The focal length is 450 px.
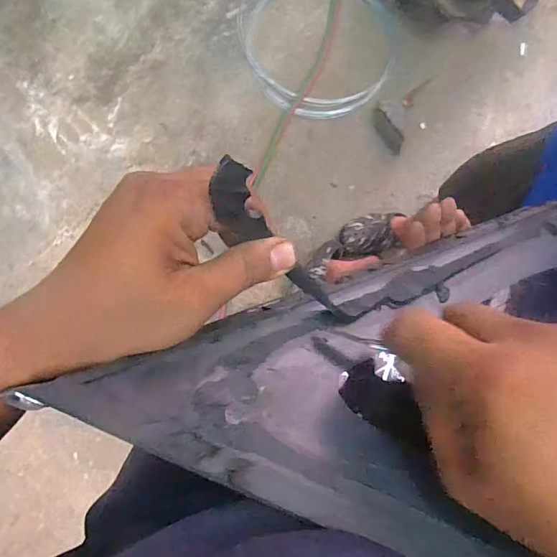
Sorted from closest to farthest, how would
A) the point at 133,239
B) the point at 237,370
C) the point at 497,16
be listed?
1. the point at 133,239
2. the point at 237,370
3. the point at 497,16

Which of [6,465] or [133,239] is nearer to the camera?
[133,239]

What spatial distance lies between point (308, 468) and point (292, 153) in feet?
4.11

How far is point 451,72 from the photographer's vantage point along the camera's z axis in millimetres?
1350

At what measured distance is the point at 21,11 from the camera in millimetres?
1392

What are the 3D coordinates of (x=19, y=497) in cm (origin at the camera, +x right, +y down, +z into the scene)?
(-78.1, 65.8, 134.3)

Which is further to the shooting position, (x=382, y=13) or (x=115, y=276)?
(x=382, y=13)

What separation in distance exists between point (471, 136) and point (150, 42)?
1.03m

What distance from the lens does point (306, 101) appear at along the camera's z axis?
136.7 cm

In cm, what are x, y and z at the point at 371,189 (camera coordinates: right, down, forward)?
(28.8, -27.4, 138.2)

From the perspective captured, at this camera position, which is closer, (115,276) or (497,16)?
(115,276)

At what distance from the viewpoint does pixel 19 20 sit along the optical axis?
139.0 centimetres

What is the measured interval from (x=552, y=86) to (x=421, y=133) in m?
0.39

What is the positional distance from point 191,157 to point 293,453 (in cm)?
126.6

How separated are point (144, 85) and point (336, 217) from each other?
0.72 metres

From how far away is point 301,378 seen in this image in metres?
0.25

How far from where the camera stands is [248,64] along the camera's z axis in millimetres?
1352

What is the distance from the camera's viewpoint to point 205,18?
1.41 metres

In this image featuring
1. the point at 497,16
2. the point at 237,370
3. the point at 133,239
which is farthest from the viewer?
the point at 497,16

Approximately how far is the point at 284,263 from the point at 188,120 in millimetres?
1214

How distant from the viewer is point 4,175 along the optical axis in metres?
1.35

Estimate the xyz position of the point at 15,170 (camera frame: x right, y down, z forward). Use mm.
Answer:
(-796, -327, 1351)

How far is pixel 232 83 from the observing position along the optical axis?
134.9cm
